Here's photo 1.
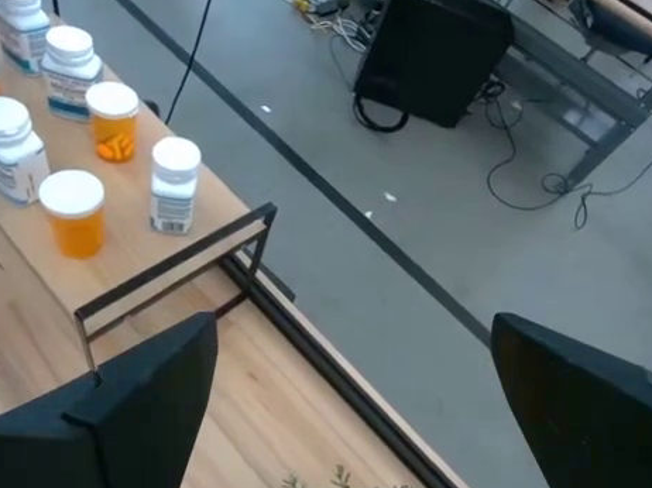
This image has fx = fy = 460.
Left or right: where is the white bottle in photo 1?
left
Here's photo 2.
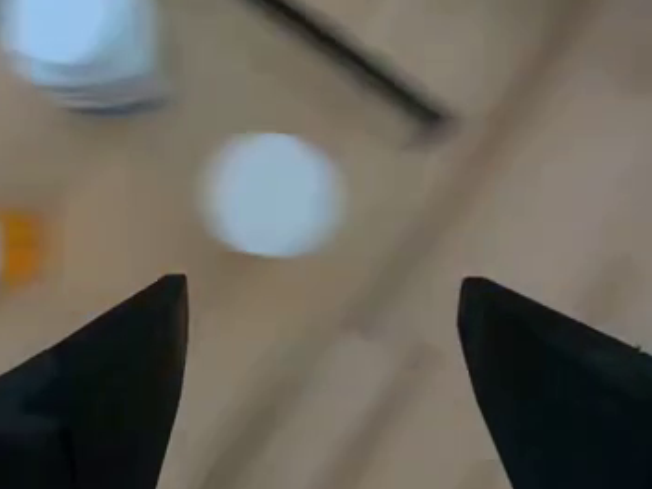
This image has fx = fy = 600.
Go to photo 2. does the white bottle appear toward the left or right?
left
